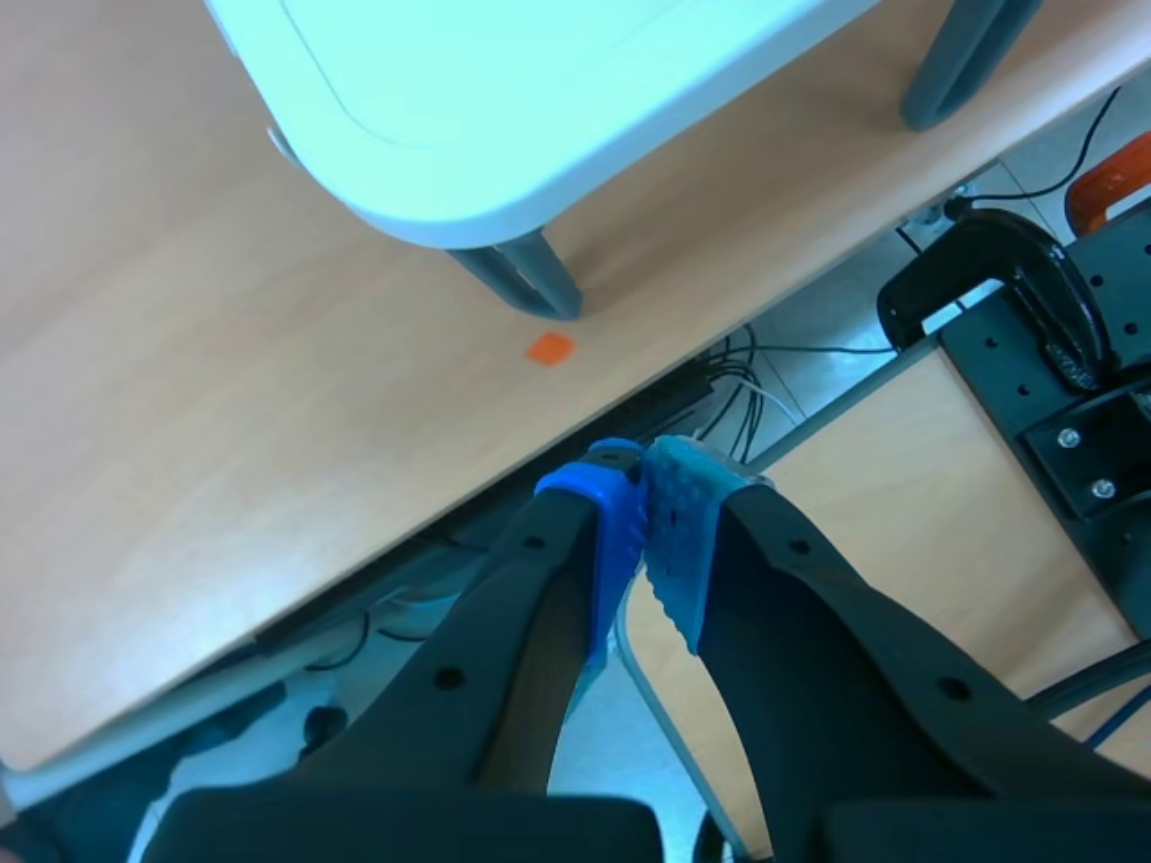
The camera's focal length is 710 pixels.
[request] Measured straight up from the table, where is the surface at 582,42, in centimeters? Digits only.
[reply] 23.3
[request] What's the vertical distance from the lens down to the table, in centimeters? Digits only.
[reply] 42.7
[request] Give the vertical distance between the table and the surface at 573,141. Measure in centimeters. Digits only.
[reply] 22.8
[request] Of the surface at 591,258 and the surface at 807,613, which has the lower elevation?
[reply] surface at 591,258
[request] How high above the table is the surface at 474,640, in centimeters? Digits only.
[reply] 35.3
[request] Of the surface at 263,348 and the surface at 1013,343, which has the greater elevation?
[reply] surface at 1013,343
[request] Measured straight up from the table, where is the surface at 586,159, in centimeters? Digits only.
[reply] 22.4
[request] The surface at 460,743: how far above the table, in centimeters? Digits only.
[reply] 36.6
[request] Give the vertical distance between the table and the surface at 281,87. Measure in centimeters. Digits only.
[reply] 23.7
